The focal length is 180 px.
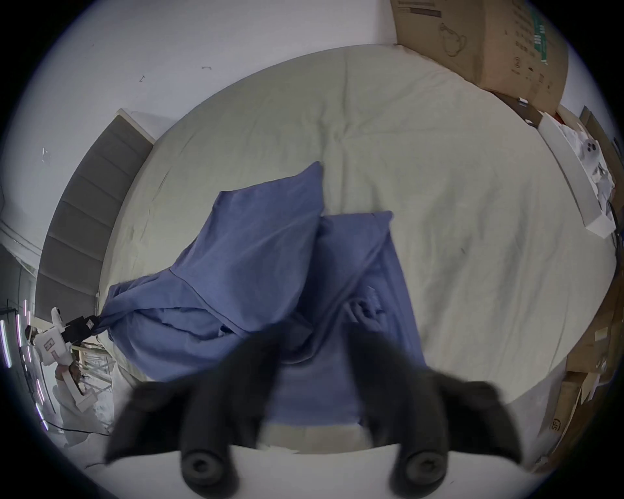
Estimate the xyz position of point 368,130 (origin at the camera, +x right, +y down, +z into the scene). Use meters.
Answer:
(0.082, -0.174, 0.224)

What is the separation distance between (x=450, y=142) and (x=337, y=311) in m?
0.273

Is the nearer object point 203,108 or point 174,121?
point 203,108

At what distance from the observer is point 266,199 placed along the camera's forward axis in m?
0.224

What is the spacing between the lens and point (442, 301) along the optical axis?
0.443 feet

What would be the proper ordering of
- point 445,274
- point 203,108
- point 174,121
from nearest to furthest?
point 445,274
point 203,108
point 174,121

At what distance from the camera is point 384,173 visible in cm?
19.3

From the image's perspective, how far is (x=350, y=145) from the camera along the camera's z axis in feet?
0.722

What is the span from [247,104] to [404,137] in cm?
44.3

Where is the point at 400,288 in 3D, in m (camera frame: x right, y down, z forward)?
(0.078, 0.034, 0.149)

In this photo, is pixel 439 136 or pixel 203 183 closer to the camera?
pixel 439 136

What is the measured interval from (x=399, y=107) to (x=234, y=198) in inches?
12.26

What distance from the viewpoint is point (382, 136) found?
213 mm

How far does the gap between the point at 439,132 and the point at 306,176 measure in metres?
0.214

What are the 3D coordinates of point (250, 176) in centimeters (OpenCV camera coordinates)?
(-9.4, -11.1, 25.7)

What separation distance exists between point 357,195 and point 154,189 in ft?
1.868

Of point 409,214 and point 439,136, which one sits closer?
point 409,214

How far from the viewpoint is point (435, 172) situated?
177mm

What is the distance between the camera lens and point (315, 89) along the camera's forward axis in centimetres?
31.8

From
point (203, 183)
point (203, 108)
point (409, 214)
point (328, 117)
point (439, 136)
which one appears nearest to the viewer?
point (409, 214)

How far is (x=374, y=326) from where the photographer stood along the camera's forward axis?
14.3 centimetres

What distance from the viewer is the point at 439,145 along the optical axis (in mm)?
187

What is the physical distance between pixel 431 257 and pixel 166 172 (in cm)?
63.8
